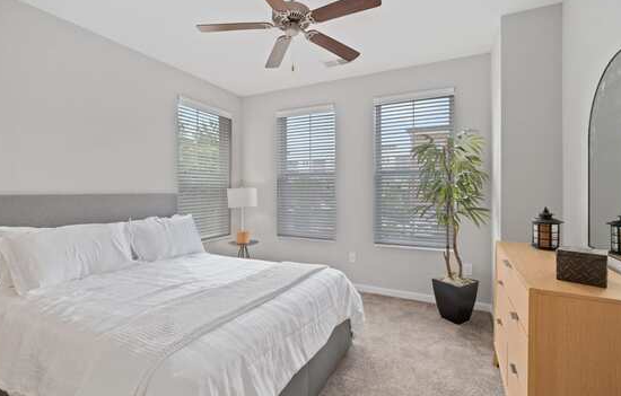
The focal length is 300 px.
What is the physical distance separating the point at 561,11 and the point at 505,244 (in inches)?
73.3

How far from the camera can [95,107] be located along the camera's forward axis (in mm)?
2752

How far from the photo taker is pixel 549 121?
2267 millimetres

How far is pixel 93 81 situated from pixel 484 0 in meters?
3.39

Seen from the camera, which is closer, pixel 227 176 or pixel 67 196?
pixel 67 196

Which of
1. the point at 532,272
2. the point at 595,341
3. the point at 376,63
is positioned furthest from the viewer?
the point at 376,63

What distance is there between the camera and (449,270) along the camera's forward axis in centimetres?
294

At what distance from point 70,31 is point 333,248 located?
349 cm

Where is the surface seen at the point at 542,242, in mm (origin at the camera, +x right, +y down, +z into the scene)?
(1446, 271, 1829)

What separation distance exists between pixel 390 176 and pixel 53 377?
326 centimetres

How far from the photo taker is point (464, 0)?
2.19 meters

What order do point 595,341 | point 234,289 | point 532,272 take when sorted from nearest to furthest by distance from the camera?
point 595,341
point 532,272
point 234,289

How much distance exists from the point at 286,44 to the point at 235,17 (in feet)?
2.11

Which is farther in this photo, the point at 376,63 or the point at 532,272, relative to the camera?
the point at 376,63

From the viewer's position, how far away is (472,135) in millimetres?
2934

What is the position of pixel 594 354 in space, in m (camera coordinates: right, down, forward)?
(1.01, 0.56, 1.06)

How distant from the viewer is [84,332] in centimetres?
142

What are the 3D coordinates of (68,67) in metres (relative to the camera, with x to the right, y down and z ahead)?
(-2.07, -1.13, 2.55)

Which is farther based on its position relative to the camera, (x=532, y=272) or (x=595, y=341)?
(x=532, y=272)

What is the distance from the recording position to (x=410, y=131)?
3.47 meters

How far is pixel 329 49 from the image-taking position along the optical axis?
2.19m

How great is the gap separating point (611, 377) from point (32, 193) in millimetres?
3547

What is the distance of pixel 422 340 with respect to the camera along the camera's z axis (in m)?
2.59
